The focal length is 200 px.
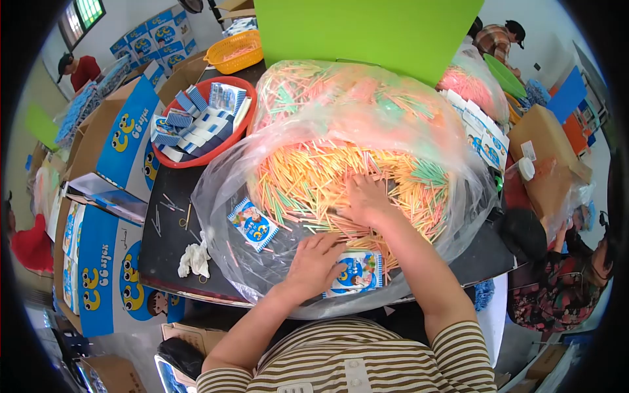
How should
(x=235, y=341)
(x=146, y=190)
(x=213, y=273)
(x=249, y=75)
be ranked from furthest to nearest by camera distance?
(x=249, y=75) → (x=146, y=190) → (x=213, y=273) → (x=235, y=341)

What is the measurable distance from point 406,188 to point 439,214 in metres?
0.10

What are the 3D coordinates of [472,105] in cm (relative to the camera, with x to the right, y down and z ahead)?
(59.2, -34.0, 53.5)

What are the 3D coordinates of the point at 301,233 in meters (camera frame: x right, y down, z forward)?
(-0.027, 0.078, 0.411)

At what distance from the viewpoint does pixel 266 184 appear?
1.416ft

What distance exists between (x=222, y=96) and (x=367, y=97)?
35.4 cm

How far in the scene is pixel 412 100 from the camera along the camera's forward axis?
1.387 feet

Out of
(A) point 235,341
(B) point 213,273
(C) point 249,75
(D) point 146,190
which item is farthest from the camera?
(C) point 249,75

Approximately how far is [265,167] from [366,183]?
0.710 feet

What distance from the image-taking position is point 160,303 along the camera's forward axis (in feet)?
1.33

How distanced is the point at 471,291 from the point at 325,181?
0.51m

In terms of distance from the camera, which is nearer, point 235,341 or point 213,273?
point 235,341

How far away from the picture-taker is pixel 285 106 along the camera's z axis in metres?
0.39

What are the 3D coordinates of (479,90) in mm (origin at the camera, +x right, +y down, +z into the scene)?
(623, -397, 495)

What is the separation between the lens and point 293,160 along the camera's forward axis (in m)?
0.43

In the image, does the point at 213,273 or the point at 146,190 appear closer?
the point at 213,273

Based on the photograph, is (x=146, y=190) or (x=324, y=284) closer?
(x=324, y=284)

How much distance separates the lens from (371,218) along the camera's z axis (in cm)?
33.6

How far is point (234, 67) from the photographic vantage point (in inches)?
22.27

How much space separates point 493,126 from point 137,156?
115.6 cm

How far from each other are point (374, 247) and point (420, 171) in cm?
21.1

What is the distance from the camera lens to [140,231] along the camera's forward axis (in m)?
0.38

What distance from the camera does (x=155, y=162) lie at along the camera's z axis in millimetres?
436
